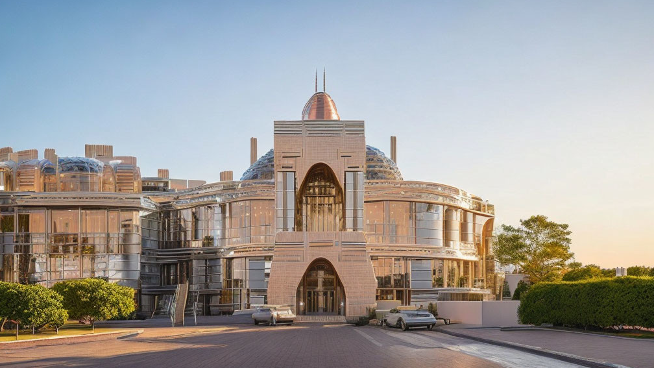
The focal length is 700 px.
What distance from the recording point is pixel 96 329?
120 feet

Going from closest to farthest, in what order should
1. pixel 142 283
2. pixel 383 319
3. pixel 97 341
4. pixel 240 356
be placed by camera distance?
pixel 240 356, pixel 97 341, pixel 383 319, pixel 142 283

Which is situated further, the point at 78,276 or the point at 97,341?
the point at 78,276

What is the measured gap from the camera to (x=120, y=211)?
55.0 m

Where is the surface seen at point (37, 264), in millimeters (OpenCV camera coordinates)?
(-21677, 6021, 52679)

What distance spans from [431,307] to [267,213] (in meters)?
17.7

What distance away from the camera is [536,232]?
199ft

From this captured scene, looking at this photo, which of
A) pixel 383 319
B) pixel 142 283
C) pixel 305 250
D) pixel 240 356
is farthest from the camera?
pixel 142 283

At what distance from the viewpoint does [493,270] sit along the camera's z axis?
67114 millimetres

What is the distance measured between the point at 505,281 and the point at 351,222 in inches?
981

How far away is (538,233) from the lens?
60766 mm

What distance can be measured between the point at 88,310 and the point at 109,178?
25.8m

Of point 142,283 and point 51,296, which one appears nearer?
point 51,296

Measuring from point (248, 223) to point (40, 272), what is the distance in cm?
1592

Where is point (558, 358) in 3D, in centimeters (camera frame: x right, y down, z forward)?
(608, 458, 1848)

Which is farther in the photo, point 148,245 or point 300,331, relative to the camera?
point 148,245

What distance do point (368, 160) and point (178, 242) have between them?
21037mm

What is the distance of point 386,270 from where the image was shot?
180 ft

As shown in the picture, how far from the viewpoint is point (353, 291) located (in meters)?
46.5

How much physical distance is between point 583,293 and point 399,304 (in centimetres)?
2252

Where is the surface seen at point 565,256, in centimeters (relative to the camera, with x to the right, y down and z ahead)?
(2015, 609, 5945)

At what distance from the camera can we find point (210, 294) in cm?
5751

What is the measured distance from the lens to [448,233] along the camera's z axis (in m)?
58.2
